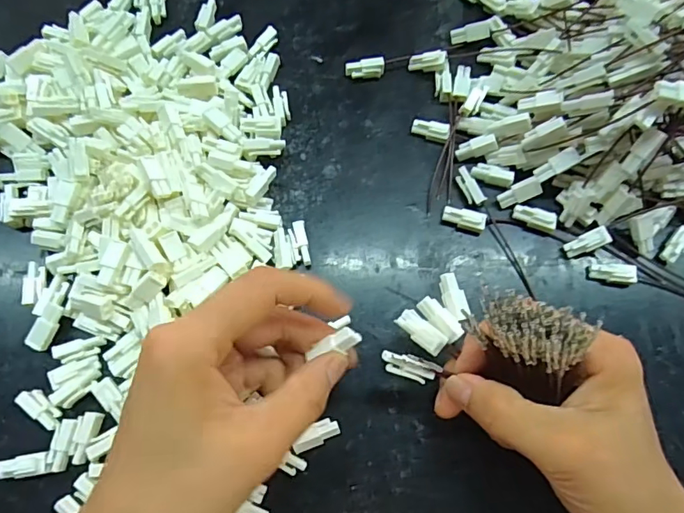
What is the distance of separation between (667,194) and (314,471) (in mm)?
257

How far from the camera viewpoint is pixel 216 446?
17.6cm

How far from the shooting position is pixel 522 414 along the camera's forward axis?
0.204 metres

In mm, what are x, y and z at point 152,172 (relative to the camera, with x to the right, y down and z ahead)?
(-106, -47, 279)

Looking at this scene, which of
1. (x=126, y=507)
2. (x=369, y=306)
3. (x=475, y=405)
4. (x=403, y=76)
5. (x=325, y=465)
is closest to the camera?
(x=126, y=507)

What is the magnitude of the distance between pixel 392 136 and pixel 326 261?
0.311ft

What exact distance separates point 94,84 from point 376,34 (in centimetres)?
18.7

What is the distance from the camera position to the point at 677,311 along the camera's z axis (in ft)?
0.943

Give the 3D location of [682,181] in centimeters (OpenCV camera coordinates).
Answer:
(20.0, -4.4, 29.2)

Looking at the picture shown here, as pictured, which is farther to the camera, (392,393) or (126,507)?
(392,393)

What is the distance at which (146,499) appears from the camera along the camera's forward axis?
16.7 cm

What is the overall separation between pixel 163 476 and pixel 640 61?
11.78 inches

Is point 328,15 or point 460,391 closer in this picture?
point 460,391

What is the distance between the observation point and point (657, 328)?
28.5cm

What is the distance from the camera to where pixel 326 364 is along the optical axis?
0.686ft

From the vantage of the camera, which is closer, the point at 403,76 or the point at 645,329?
the point at 645,329

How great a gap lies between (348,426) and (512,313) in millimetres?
111

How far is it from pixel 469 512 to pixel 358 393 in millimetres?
81

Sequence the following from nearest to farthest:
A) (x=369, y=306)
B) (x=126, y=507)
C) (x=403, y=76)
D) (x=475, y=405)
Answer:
(x=126, y=507) → (x=475, y=405) → (x=369, y=306) → (x=403, y=76)

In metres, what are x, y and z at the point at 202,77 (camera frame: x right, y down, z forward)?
(-0.087, -0.112, 0.312)

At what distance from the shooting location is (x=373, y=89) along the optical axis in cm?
33.1

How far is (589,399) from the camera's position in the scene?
0.208 meters

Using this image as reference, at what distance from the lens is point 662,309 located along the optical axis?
288 mm
